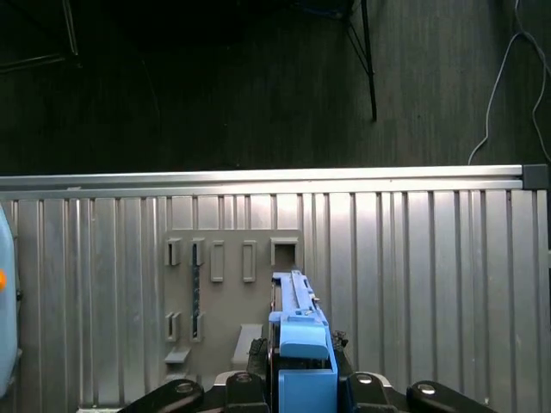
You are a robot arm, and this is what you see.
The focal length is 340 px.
The photo places the disk at (297, 331) at a depth of 132 mm.
The point at (328, 86) lies at roughly 1318 mm from the camera.
From the look of it, the slatted metal table at (412, 258) is 514 mm from the camera.
The grey fixture plate at (224, 284) has a depth from the camera of 503 mm.
